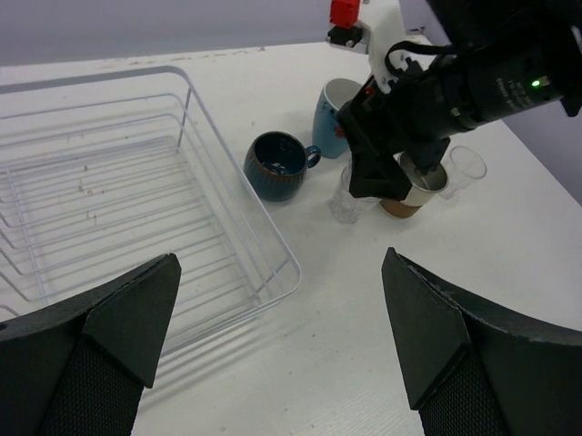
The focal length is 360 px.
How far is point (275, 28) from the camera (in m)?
0.687
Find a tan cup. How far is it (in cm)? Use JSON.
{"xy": [427, 185], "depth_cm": 52.0}
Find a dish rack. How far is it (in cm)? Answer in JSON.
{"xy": [120, 173], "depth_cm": 45.5}
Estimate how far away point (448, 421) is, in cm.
8.3
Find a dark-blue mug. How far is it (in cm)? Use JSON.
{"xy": [277, 163], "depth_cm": 50.0}
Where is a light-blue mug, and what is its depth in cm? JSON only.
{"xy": [338, 91], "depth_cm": 51.2}
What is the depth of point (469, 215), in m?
0.581
